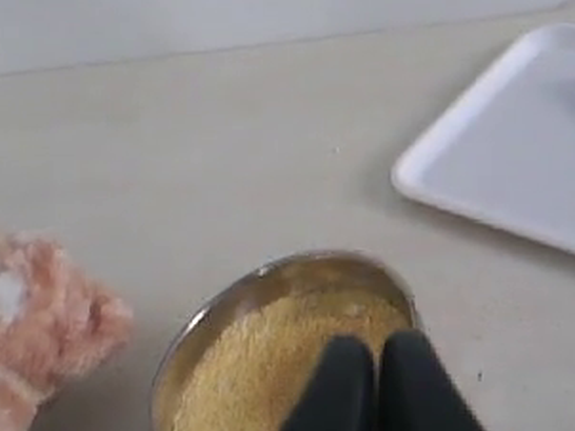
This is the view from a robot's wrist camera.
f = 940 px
From the look of it, the point at (x=570, y=424) is 17.4 inches from the camera.
The point at (x=240, y=155) appears at a camera distance of 28.9 inches.
Relative to the camera, the point at (x=231, y=107) sits at a depth of 31.4 inches.
Of the two, the point at (x=261, y=109) and the point at (x=105, y=88), the farther is the point at (x=105, y=88).
